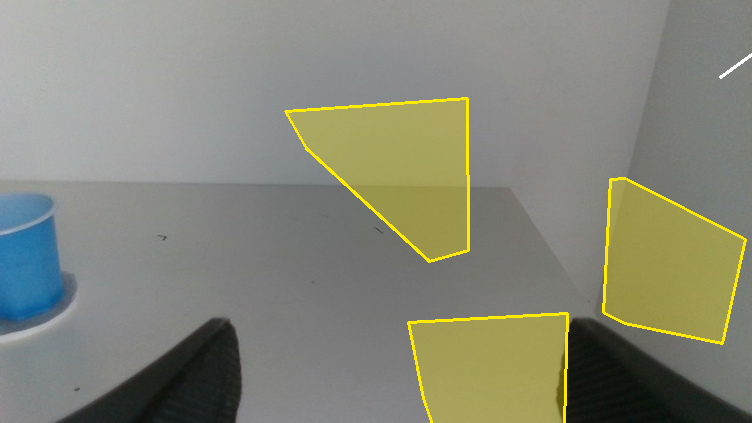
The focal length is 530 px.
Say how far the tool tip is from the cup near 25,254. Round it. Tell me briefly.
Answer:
Close to 14 inches.
